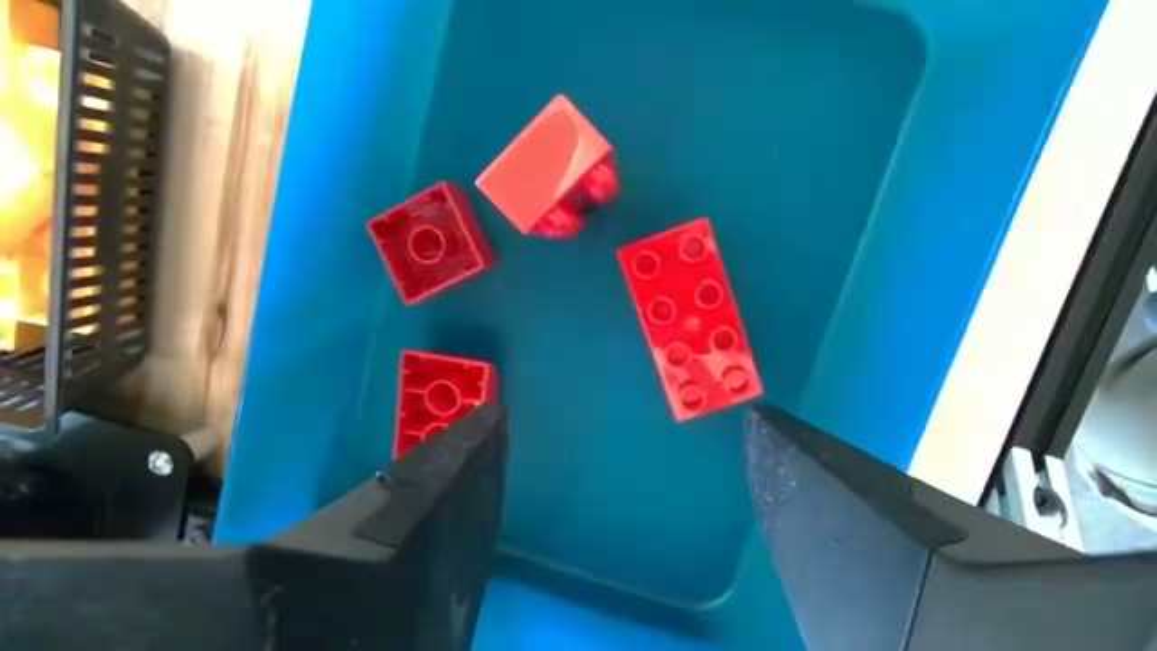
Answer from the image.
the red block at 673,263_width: 3 centimeters
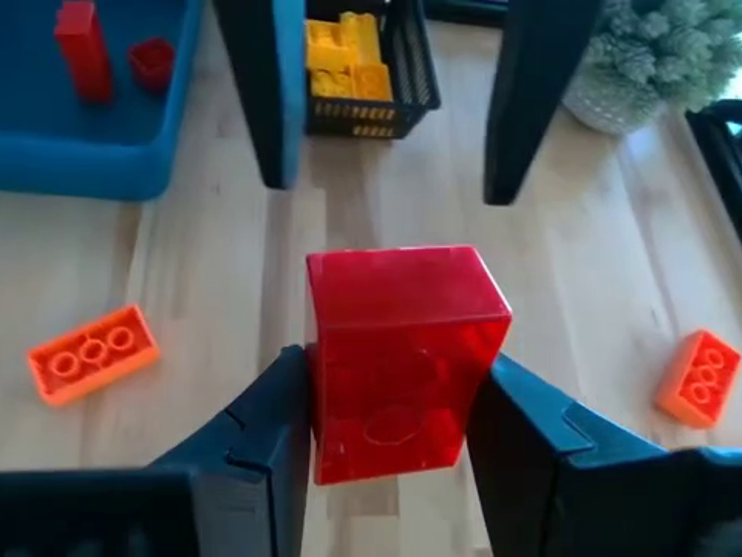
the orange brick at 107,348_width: 3 centimeters
